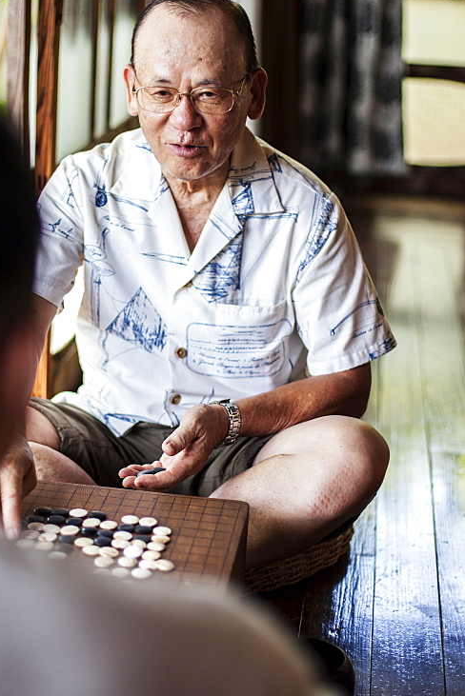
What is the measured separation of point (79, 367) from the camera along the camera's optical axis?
123 inches

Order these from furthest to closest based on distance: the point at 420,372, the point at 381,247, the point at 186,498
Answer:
the point at 381,247
the point at 420,372
the point at 186,498

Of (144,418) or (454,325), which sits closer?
(144,418)

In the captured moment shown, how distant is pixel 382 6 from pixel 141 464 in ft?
15.6

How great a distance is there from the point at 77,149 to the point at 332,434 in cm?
156

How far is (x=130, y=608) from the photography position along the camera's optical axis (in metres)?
0.58

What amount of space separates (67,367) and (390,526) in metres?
1.13

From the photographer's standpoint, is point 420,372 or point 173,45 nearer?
point 173,45

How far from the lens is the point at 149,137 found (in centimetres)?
180

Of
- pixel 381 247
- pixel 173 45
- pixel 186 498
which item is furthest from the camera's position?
pixel 381 247

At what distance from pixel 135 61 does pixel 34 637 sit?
55.4 inches

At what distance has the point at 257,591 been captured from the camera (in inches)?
75.0

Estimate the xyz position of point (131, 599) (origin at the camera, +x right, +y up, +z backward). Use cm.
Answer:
(-6, -15, -59)

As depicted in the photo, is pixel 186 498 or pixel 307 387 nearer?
pixel 186 498

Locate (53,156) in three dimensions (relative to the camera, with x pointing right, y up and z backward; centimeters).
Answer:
(-43, 46, -242)

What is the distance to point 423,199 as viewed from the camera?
6.20 meters

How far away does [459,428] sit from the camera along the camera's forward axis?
2.83 meters

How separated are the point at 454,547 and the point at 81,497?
1028 mm

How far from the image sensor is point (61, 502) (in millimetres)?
1403

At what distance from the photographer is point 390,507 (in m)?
2.34

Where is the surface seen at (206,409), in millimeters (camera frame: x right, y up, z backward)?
(-44, -103, -1681)

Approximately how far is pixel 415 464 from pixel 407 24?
13.9 ft

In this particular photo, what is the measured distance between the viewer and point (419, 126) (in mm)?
6282
